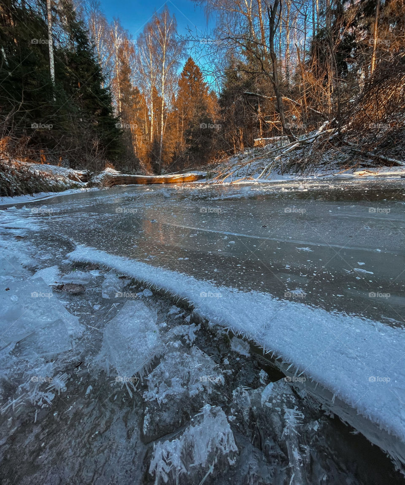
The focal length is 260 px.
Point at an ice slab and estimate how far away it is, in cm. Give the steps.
Position in the image: (195, 448)
Endpoints: (155, 475), (228, 424)
Size in pixels = √((228 − 155)² + (475 − 424)²) = 89 px
Actual size ≈ 21.9 cm
Depth = focal length × actual size / size in pixels = 260 × 21.9 / 89 = 64.0 cm
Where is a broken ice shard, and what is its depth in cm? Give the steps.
Position in the image: (130, 341)
Endpoints: (118, 377), (143, 304)
Size in pixels = √((143 − 118)² + (377 − 304)²) = 77 px
Actual size ≈ 26.1 cm
Depth = focal length × actual size / size in pixels = 260 × 26.1 / 77 = 88.1 cm
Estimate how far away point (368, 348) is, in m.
0.742
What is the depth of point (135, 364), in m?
0.791
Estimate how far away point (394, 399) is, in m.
0.625
